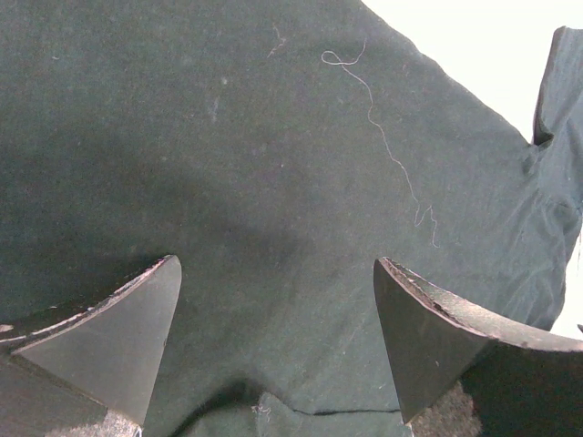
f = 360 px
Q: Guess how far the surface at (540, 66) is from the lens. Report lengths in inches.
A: 12.9 inches
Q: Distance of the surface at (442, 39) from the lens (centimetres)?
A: 23.1 centimetres
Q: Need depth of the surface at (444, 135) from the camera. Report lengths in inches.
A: 10.0 inches
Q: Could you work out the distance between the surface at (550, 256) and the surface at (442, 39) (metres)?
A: 0.373 metres
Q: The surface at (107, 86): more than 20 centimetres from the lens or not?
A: no
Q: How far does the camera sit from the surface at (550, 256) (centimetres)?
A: 46.3 centimetres
